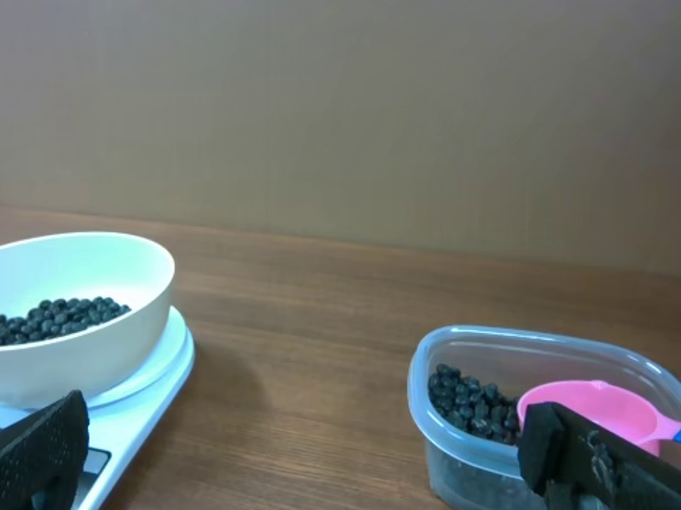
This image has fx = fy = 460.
State the lateral offset of the bowl at (84, 264) with respect to the gripper tips.
19.8 centimetres to the left
If the hand keeps moving straight where it points, how far until the fingertips are level with the bowl at (84, 264)?
28.2 centimetres
how much left or right till im lined up with the pink plastic scoop
18.1 centimetres to the right
How much further along its pointing direction must the tool tip go to reach the level of the pink plastic scoop?
14.6 centimetres
